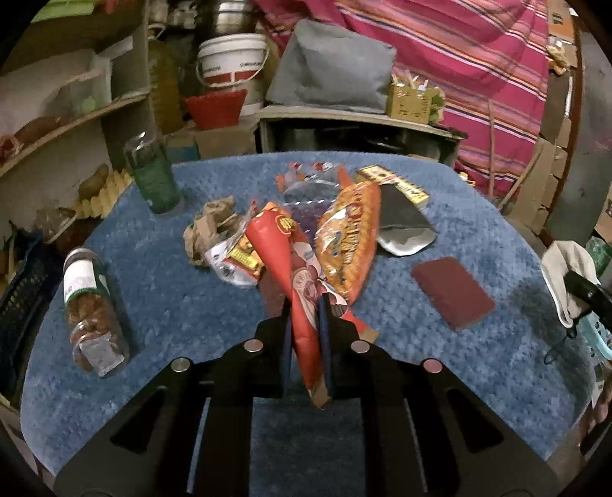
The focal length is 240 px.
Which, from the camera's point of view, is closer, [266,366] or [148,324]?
[266,366]

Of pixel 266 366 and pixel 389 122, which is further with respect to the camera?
pixel 389 122

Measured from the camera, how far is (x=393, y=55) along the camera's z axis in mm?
598

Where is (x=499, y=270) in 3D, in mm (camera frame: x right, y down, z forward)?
(242, 34, 222)

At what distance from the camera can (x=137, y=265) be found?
0.23m

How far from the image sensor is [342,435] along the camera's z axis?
11.5cm

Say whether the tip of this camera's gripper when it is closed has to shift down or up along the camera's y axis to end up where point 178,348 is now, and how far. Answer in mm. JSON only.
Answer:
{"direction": "down", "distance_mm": 51}

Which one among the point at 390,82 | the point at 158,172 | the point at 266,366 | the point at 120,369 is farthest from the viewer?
the point at 390,82

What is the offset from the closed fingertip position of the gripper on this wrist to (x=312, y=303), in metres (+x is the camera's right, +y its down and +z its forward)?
(0.003, -0.007, -0.022)

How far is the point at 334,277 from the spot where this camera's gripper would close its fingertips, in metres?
0.09

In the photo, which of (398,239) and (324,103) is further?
(324,103)

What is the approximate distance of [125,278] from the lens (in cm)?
21.4

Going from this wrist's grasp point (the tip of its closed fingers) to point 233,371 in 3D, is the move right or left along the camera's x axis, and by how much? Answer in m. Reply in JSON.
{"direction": "left", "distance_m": 0.022}

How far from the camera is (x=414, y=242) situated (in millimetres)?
245

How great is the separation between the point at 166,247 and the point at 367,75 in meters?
0.81

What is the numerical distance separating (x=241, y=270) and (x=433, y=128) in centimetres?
81.9

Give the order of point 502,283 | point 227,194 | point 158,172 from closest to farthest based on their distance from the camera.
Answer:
point 502,283 → point 158,172 → point 227,194

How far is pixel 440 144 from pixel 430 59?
0.53m

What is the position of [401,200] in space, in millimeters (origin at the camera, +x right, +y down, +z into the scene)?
(107, -48, 248)

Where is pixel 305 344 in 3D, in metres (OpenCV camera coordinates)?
(0.000, 0.045, 0.098)

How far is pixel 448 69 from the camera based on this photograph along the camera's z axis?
0.79 meters

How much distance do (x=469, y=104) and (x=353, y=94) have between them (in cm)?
81.6

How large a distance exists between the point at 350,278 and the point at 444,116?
127.3cm

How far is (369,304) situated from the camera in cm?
20.0

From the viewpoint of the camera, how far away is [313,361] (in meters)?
0.10

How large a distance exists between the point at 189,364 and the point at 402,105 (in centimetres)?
90.2

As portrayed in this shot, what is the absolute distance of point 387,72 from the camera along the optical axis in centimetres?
63.8
